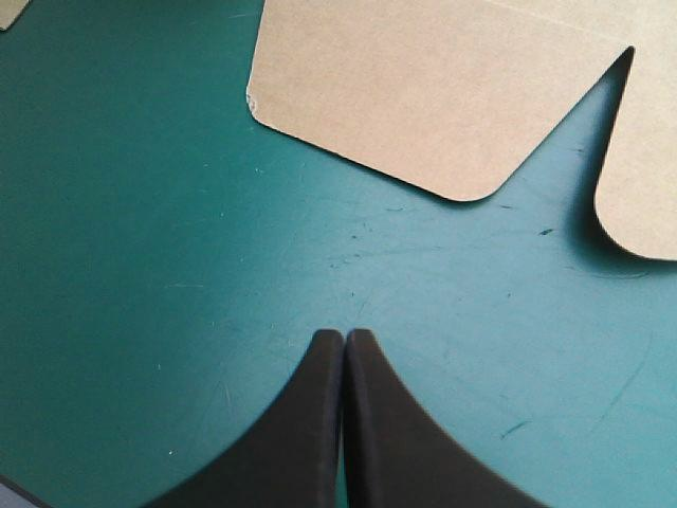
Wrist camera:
Say whether point (457,113) sits closer to the lens than point (270,413) does. Reply YES or NO. Answer: NO
the depth at point (67,104) (centimeters)? Tell me briefly. Answer: Estimated at 25 centimeters.
Range to point (567,320) (centimeters)? Tell me briefly. Answer: The camera is 21 centimeters from point (567,320).
what depth is point (608,111) at
Give it in centimeters. Tell me briefly. Answer: I'd say 23 centimeters.
Is the distance from the camera to point (235,158) smaller than the distance from the camera to point (248,404)? Reply YES or NO. Answer: NO
